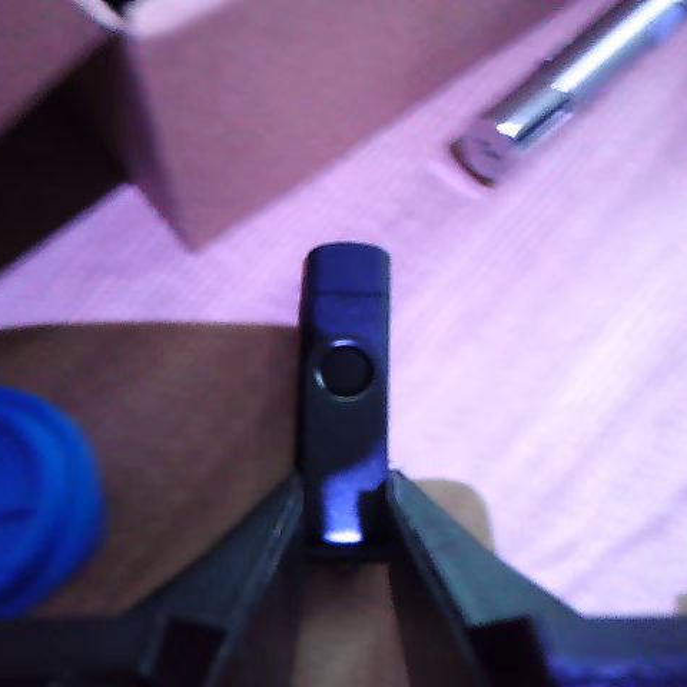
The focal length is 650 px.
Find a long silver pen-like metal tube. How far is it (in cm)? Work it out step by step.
Location: (576, 79)
Edges: (555, 55), (593, 98)
Span in the image = √((593 − 555)² + (98 − 55)²) = 57 px
Actual span ≈ 1.4 cm
Distance = focal length × actual span / span in the image = 650 × 1.4 / 57 = 16.0 cm
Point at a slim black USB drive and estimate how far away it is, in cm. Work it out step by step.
Location: (347, 395)
Edges: (343, 244), (343, 556)
Span in the image = 556 − 244 = 312 px
Actual span ≈ 6.8 cm
Distance = focal length × actual span / span in the image = 650 × 6.8 / 312 = 14.2 cm
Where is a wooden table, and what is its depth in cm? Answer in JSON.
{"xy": [570, 358], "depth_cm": 15.5}
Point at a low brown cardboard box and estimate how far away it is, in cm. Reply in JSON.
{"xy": [282, 102], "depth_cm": 13.0}
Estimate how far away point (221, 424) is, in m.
0.143
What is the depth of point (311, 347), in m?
0.139
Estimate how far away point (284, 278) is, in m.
0.156
